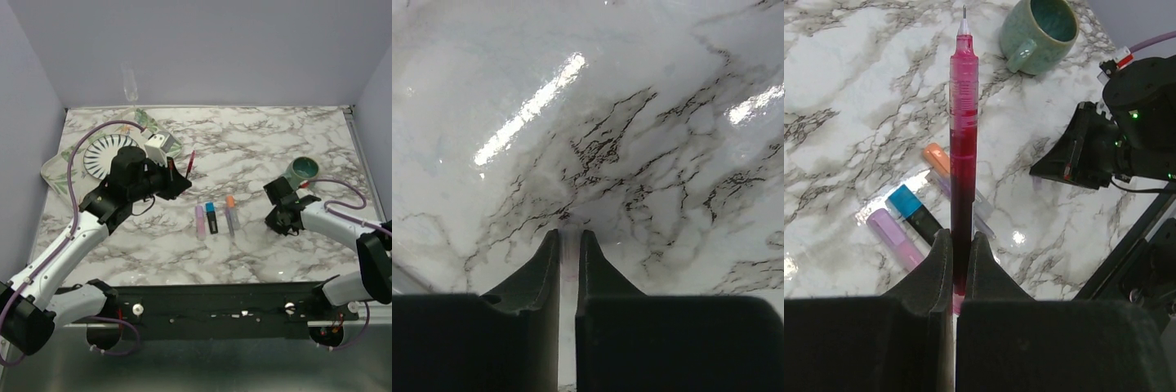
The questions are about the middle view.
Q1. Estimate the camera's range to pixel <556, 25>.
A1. 11.4cm

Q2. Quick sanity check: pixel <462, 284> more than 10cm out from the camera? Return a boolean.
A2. true

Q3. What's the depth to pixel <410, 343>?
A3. 3.1cm

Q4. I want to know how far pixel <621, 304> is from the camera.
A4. 3.3cm

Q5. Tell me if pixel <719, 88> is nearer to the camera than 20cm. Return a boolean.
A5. true

